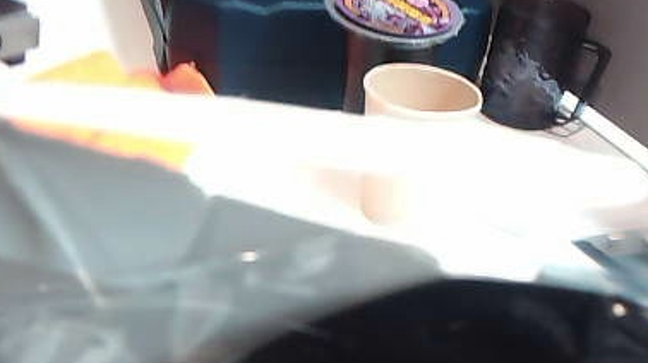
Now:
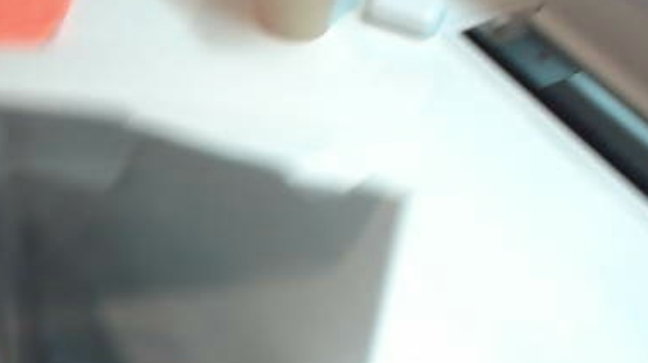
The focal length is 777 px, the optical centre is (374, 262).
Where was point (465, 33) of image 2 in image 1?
[575, 242]
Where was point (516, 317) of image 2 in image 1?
out of view
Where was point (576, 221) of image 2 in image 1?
out of view
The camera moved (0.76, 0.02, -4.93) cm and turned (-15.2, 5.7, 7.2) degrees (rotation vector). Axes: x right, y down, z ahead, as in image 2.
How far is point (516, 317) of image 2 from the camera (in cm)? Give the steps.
Match in image 1: out of view, so can't triangulate
Depth ~ 42.0 cm
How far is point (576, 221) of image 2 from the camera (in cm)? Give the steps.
Match in image 1: out of view, so can't triangulate
Depth ~ 47.3 cm
